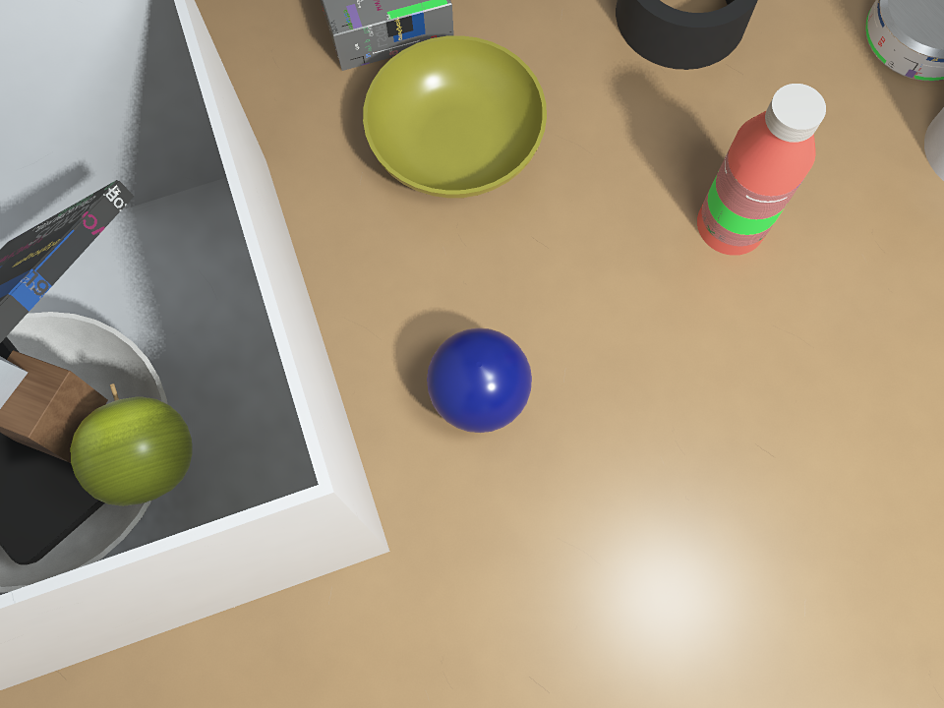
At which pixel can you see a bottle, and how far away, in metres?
(762, 171), 0.529 metres

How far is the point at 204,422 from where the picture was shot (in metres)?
0.592

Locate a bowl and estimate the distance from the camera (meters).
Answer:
(454, 116), 0.663 meters

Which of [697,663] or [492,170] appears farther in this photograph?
[492,170]

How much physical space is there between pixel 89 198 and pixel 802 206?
47.3 cm

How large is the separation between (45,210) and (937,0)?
656mm

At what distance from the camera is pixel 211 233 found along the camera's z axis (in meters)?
0.637

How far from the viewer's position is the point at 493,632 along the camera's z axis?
550 mm

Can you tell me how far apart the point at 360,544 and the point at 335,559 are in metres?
0.028

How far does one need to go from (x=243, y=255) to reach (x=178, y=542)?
31.7 cm

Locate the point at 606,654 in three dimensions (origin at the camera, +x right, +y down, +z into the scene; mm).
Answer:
(82, 184, 545)

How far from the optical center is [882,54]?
2.190 feet

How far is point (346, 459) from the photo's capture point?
0.473m

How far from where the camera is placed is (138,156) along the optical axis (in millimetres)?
595

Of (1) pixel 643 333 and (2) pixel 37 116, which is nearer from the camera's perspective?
(2) pixel 37 116

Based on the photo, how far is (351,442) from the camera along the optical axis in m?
0.555

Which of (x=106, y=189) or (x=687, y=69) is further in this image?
(x=687, y=69)

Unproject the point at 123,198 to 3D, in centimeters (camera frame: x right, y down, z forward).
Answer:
(-19.2, -8.6, 49.1)

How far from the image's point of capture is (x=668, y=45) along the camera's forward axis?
65.6 centimetres
